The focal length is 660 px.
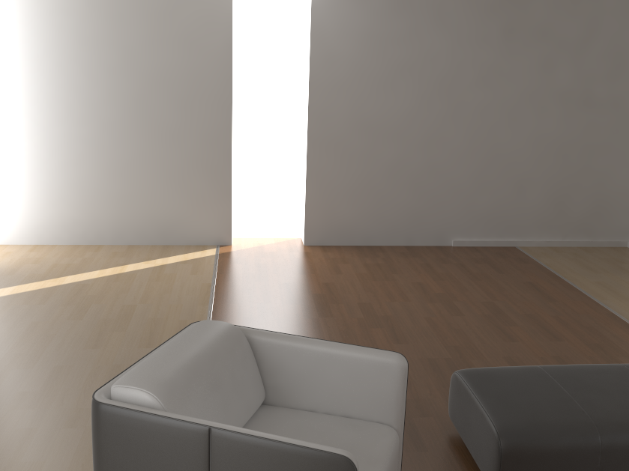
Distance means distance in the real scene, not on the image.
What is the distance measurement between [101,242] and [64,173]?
2.36 ft

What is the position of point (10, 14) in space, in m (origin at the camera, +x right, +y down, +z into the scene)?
(-2.61, -1.90, 5.72)

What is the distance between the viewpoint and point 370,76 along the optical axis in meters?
6.17

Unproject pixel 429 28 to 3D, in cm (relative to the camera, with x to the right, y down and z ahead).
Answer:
(107, -193, 612)

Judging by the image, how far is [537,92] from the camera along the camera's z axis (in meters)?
6.38

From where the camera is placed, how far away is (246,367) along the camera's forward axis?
8.58ft

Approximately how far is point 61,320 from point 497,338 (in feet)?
9.57

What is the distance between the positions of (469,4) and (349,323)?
3.36m

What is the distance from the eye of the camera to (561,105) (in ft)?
21.1

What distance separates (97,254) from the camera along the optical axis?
5.98 metres

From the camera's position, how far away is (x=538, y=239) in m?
6.77

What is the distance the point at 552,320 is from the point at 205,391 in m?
3.21

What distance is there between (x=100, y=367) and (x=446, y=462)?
6.60 ft

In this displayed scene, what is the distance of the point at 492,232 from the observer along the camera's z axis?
670 centimetres

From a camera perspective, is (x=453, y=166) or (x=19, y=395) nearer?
(x=19, y=395)

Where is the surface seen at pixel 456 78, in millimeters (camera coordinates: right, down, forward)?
(1346, -1495, 6263)

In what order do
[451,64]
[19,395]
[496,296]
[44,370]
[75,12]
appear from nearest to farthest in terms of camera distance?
[19,395] → [44,370] → [496,296] → [75,12] → [451,64]

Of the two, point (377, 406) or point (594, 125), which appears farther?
point (594, 125)

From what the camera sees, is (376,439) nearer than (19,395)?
Yes

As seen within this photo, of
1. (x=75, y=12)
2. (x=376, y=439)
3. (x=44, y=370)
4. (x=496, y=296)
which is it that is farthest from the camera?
(x=75, y=12)

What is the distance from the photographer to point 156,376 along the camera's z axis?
2.22 m

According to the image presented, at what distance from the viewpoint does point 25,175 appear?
6.07 m

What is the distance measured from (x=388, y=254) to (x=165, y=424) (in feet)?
14.5
